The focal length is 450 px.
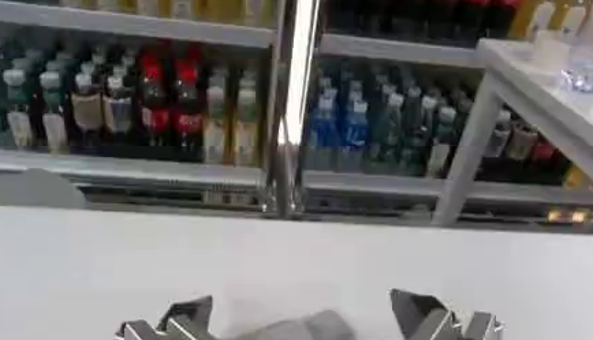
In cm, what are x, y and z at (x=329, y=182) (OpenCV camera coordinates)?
(8.0, 3.1, 109.5)

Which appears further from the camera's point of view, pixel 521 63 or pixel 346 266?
pixel 521 63

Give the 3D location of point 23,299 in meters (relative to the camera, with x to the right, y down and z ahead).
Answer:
(-0.136, 0.064, 0.218)

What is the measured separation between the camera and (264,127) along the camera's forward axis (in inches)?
43.01

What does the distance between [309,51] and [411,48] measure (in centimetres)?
22.7

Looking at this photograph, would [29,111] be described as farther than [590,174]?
Yes

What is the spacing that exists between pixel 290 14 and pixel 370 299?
0.71 m

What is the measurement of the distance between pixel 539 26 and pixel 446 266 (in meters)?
0.93

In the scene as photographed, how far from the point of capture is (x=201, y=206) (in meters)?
1.10

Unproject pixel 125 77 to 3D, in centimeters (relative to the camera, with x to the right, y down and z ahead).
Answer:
(-38.8, -20.8, 103.8)

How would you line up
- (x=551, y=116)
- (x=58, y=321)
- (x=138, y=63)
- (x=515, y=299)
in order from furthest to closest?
1. (x=138, y=63)
2. (x=551, y=116)
3. (x=515, y=299)
4. (x=58, y=321)

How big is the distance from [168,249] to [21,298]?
7.8 cm

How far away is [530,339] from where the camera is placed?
23.9 centimetres

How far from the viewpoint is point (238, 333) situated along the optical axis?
21.7cm

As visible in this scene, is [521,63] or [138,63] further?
[138,63]

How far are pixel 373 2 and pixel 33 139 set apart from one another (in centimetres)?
82.3

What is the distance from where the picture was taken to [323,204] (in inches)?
44.96

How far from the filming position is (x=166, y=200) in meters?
1.08

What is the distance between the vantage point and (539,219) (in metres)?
1.19

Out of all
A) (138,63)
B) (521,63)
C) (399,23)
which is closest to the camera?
(521,63)

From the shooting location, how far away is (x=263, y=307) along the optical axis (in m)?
0.23

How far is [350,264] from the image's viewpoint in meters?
0.27

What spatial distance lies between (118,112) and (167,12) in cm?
24.4
